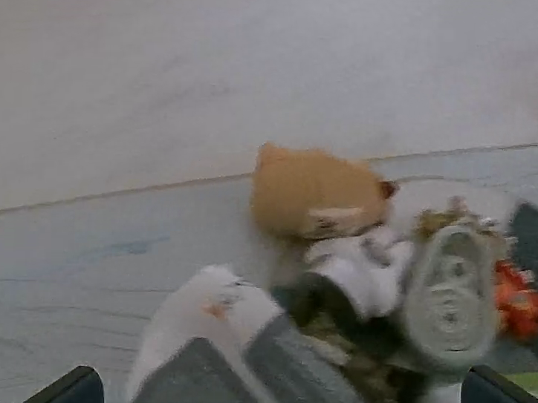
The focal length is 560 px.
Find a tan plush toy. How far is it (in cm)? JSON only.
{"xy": [311, 194], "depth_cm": 28.4}
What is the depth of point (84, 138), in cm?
34.9
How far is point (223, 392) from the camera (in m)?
0.196
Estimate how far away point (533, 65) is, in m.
0.487
